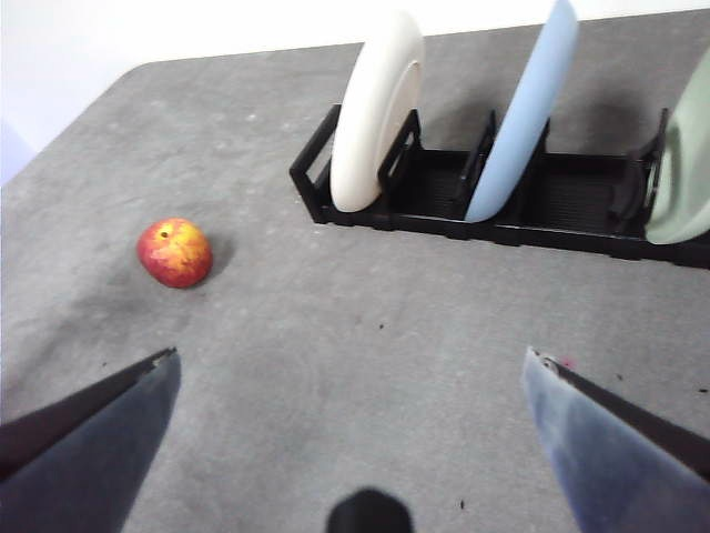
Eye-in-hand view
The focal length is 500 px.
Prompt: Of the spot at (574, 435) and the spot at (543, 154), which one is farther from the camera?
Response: the spot at (543, 154)

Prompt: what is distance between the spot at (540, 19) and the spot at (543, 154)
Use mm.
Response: about 310 millimetres

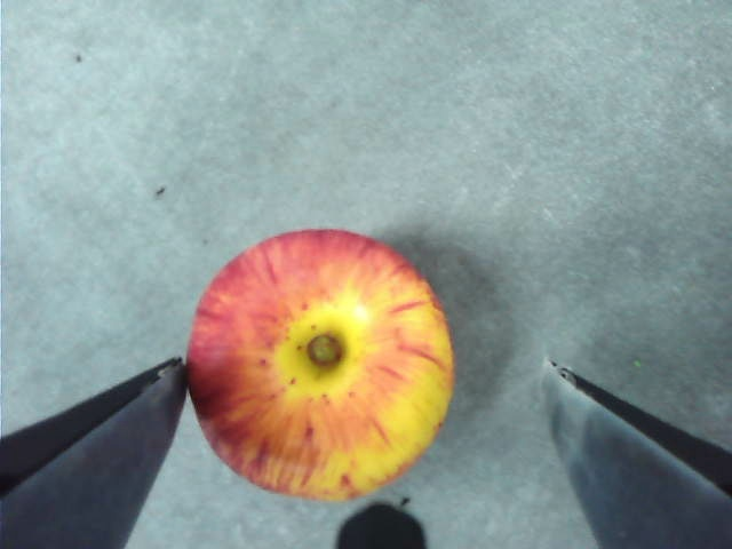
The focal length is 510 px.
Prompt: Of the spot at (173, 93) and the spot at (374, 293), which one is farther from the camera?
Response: the spot at (173, 93)

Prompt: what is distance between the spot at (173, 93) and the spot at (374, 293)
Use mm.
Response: about 137 millimetres

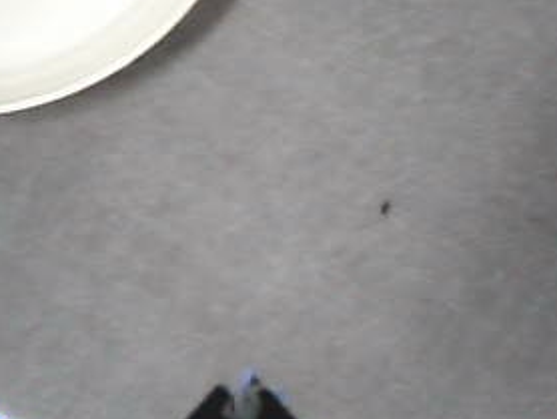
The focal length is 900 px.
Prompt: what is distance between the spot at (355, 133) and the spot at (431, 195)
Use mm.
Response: about 35 millimetres

